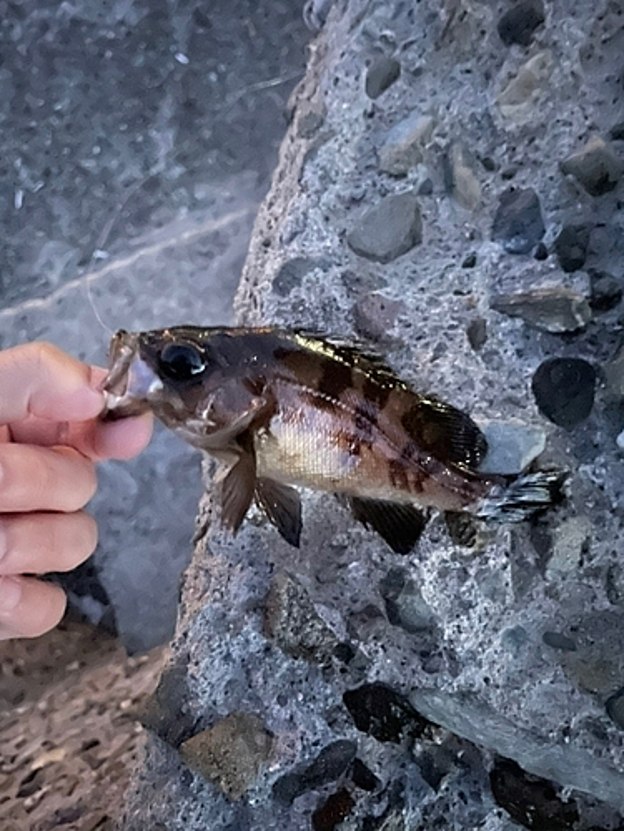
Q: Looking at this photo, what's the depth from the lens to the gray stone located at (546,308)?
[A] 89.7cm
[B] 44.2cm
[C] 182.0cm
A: [B]
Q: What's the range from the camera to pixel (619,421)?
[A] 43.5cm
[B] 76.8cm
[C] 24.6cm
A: [A]
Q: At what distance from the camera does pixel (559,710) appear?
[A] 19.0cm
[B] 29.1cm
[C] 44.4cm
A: [C]
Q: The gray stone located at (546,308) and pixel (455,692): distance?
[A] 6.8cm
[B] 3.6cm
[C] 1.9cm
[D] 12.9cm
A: [D]
